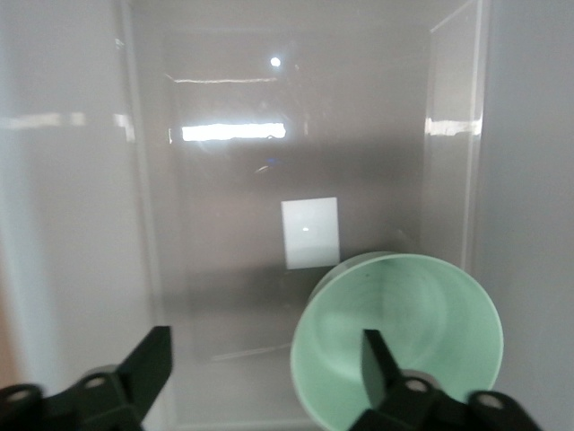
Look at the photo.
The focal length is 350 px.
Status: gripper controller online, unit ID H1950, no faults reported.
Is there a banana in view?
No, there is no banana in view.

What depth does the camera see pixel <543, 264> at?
Approximately 9.4 inches.

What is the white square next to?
The white square is next to a pale green, round, open container.

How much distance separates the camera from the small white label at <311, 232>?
It's roughly 9.1 inches from the lens.

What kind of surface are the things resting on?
A shiny, smooth grey surface

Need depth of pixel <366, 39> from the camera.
Roughly 8.3 inches from the viewpoint.

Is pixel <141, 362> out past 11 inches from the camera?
nope

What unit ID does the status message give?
H1950

